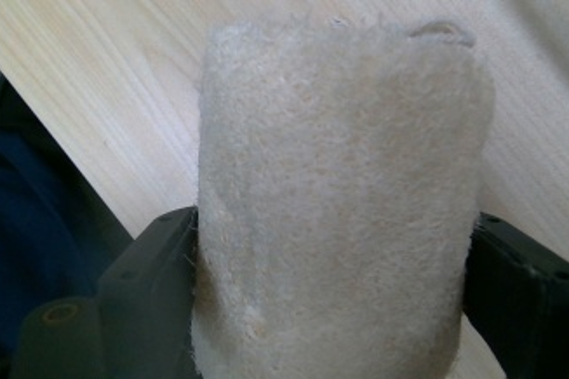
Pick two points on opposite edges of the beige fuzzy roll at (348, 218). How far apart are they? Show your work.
Real size ~ 5.6 cm
Edges: (199, 213), (474, 224)
Size in pixels = sqrt((474 - 199)**2 + (224 - 213)**2) = 275 px
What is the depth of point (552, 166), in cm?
11.5
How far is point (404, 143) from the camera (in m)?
0.065
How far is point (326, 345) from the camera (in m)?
0.073
